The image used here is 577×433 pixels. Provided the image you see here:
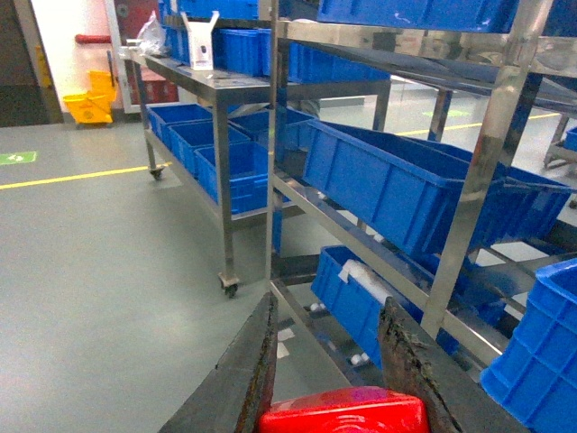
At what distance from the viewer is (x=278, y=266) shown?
4.306 feet

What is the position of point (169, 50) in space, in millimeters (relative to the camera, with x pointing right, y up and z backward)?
(-745, 1045, -2137)

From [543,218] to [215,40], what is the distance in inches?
61.57

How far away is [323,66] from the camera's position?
4.383 feet

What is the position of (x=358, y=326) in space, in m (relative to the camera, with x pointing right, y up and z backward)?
(0.189, -0.302, -1.081)

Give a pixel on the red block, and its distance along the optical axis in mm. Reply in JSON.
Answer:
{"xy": [347, 411], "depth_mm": 69}

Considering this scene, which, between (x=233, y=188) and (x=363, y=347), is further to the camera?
(x=233, y=188)

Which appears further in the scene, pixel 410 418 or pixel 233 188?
pixel 233 188

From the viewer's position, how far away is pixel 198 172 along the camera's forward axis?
1.77 metres

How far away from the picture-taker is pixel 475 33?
0.48 m

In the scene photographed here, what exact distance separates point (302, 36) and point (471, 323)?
68.4 centimetres

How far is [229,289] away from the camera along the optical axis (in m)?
1.59

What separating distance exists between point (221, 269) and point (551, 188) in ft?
4.57

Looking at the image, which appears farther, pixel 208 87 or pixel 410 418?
pixel 208 87

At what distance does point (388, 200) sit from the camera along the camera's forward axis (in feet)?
2.59

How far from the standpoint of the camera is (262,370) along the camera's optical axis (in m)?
0.08

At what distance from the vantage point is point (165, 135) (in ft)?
7.03

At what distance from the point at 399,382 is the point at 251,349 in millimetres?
35
